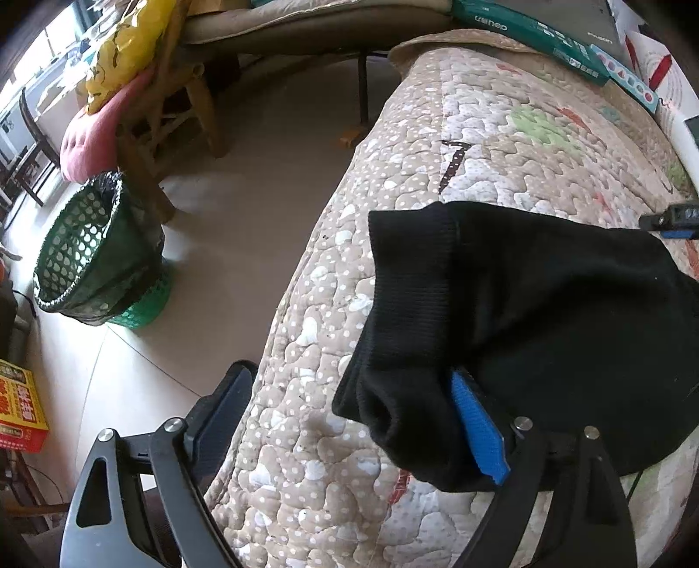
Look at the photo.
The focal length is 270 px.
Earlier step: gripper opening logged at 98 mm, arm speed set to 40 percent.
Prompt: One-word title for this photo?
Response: Laundry

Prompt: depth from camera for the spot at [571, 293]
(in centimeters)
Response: about 10.3 centimetres

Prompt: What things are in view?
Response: A black garment on a quilted cover, gripper fingers, a green basket, a chair with a pink cushion, a yellow bag and some boxes.

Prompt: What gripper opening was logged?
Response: 98 mm

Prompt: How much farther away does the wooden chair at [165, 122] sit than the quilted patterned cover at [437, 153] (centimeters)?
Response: about 26.0 centimetres

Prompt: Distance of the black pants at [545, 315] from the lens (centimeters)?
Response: about 10.6 centimetres

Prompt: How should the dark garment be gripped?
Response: Pinch a fabric fold gently

